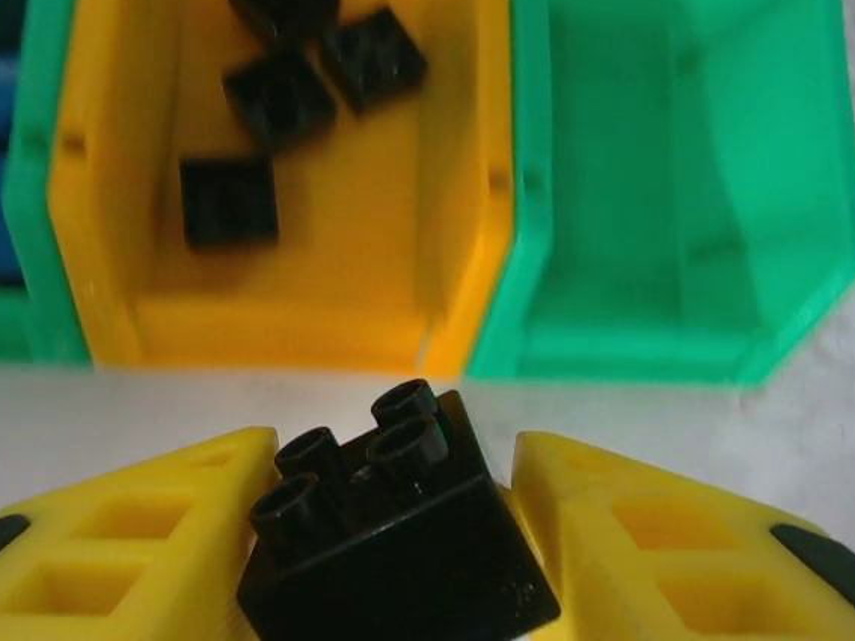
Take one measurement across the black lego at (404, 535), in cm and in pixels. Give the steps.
Physical size ≈ 3.3 cm
Edge pixels: (245, 612), (498, 491)
Size in pixels = √((498 - 245)² + (612 - 491)²) = 280 px
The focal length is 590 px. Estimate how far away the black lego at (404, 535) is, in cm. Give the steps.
Depth = focal length × physical size / size in pixels = 590 × 3.3 / 280 = 7.0 cm
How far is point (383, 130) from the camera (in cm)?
24.5
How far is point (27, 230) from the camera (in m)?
0.150
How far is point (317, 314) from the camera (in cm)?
18.5
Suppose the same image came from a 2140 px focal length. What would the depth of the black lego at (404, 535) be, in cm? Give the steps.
Depth = focal length × physical size / size in pixels = 2140 × 3.3 / 280 = 25.2 cm
